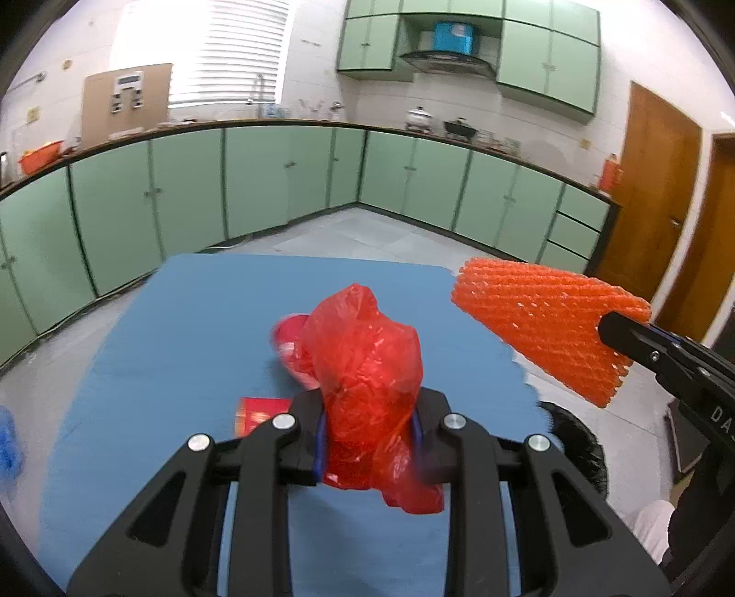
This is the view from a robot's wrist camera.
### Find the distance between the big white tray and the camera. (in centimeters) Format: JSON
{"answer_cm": null}

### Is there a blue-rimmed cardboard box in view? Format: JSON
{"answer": false}

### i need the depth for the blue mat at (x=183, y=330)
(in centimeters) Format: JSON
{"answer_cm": 29.8}

